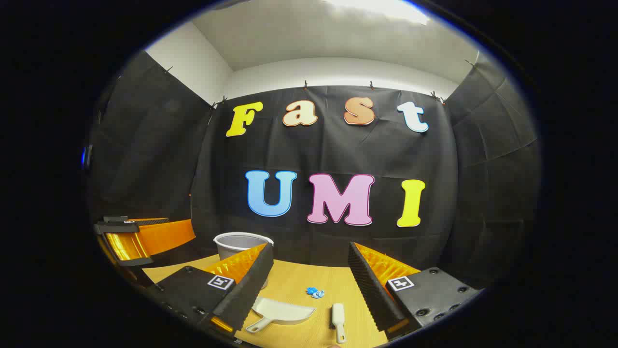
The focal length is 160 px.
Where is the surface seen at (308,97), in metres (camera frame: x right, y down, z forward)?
(-0.010, -0.648, 0.966)

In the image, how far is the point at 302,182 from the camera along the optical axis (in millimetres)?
849

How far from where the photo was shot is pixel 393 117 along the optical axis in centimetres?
82.2

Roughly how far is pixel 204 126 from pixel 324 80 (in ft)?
3.67

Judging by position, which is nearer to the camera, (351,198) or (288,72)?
(351,198)

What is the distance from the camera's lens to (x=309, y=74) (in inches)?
42.45

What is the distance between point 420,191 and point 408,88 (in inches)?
39.37

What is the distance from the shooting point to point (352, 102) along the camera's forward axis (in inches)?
35.32

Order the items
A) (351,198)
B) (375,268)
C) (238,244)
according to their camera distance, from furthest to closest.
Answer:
(351,198) > (238,244) > (375,268)

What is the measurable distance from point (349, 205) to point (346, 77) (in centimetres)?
114.6

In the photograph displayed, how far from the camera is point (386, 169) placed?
30.04 inches

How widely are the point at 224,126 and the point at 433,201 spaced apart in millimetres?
1595

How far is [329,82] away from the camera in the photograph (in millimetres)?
1021

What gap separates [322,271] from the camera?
670mm

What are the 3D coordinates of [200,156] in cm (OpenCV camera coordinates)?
(-88.2, -19.2, 100.6)

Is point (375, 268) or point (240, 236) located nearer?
point (375, 268)

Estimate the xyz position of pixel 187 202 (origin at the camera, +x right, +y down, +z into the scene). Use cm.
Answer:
(-92.5, 20.9, 87.4)

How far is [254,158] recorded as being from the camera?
36.82 inches

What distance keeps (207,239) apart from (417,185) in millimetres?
1464

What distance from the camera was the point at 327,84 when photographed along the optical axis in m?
1.02

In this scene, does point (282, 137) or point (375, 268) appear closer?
point (375, 268)

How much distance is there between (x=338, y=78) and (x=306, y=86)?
11.68 inches

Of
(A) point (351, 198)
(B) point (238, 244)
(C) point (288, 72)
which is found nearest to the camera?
(B) point (238, 244)
